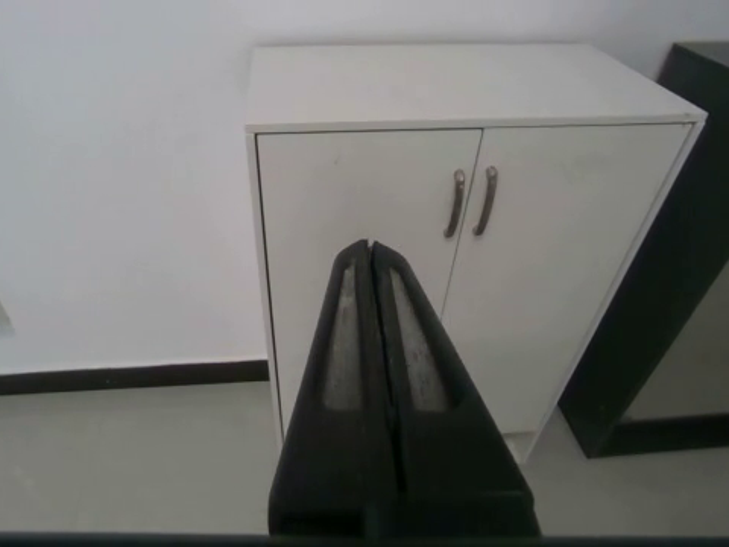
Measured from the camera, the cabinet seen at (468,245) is 585 millimetres away.
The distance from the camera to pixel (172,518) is 858 millimetres.
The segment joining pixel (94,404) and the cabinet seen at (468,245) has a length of 849 millimetres.
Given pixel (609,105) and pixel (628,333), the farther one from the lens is pixel (628,333).
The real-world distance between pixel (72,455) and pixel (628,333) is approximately 1032 millimetres.
